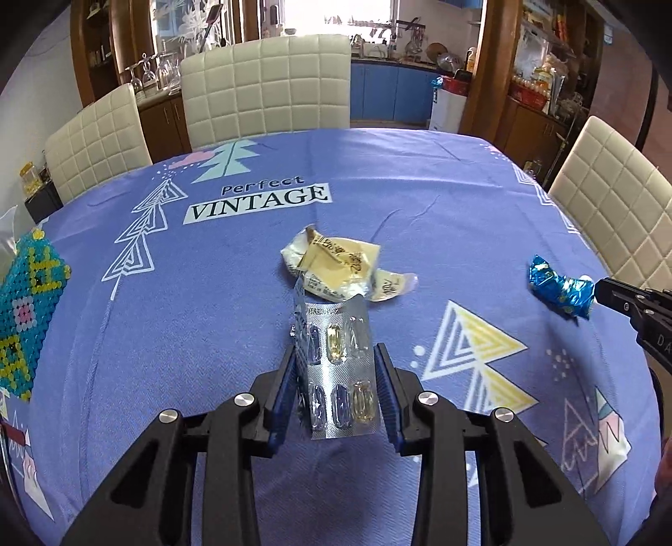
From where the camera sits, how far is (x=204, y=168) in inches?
12.92

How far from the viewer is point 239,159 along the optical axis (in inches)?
13.21

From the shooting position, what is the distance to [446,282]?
0.201 metres

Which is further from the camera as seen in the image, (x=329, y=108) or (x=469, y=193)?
(x=329, y=108)

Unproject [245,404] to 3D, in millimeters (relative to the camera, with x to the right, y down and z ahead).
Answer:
(-29, 38, 72)

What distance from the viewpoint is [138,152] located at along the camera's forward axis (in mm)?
465

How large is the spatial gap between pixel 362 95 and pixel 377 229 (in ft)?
9.461

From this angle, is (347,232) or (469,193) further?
(469,193)

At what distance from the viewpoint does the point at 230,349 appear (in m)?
0.166

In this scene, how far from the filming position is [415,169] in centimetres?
31.2

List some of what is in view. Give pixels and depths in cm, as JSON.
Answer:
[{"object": "blister pack", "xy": [338, 370], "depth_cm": 12.3}]

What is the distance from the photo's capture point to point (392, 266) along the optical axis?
21.0cm

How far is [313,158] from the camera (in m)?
0.325

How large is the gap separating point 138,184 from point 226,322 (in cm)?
35.8

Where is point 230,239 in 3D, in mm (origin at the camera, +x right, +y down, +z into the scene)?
(-100, -44, 230)

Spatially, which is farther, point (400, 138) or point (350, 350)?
point (400, 138)

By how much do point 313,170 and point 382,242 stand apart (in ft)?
0.490

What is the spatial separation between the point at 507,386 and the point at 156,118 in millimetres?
1552
